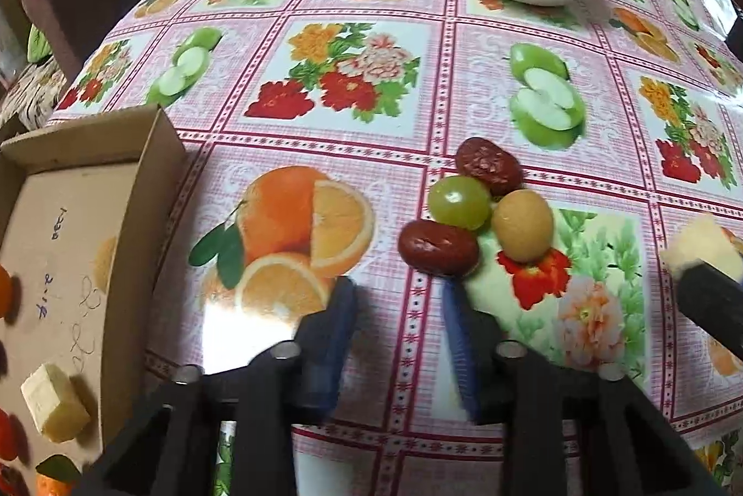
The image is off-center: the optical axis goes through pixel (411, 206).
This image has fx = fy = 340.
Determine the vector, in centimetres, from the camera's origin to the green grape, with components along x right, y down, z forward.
2.3, 0.1, 12.9

